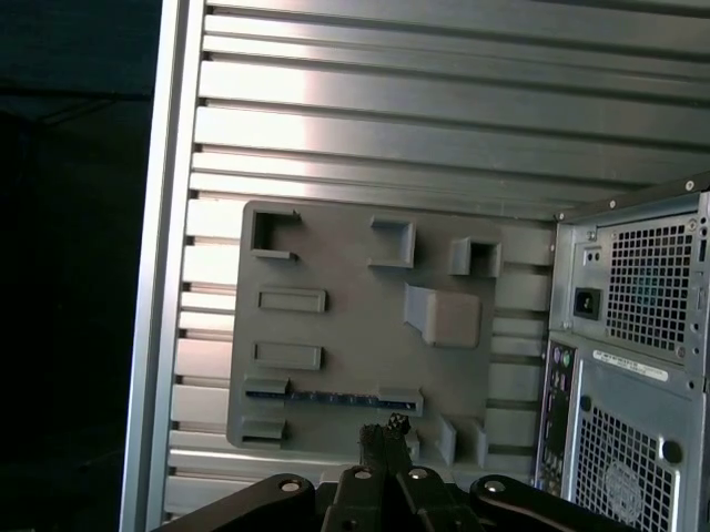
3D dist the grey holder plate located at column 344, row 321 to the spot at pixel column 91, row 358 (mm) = 1070
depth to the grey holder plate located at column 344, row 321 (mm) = 370
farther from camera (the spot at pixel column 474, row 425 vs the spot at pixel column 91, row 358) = spot at pixel column 91, row 358
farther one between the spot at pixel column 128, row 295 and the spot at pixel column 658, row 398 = spot at pixel column 128, row 295
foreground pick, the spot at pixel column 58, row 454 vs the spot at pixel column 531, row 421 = spot at pixel column 531, row 421
